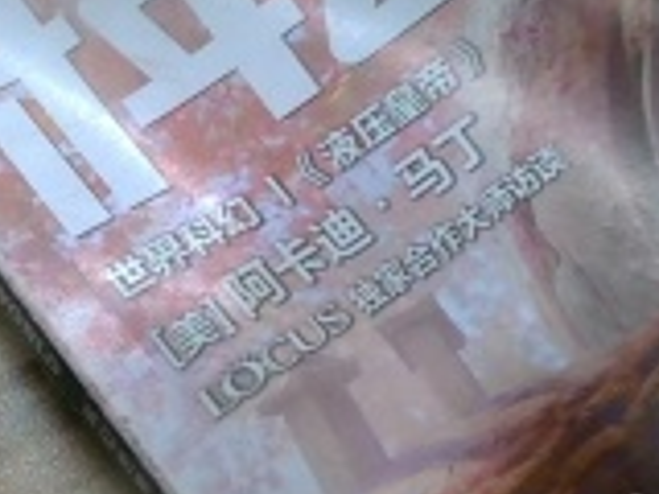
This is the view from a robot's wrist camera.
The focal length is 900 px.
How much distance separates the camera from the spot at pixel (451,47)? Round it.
5 inches
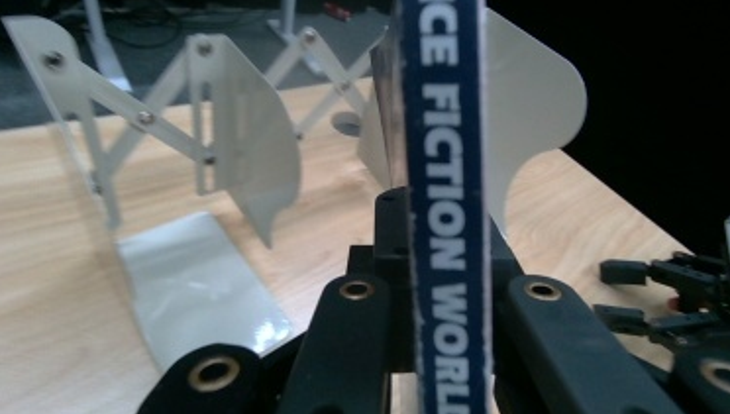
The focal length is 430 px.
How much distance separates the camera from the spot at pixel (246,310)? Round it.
12 inches
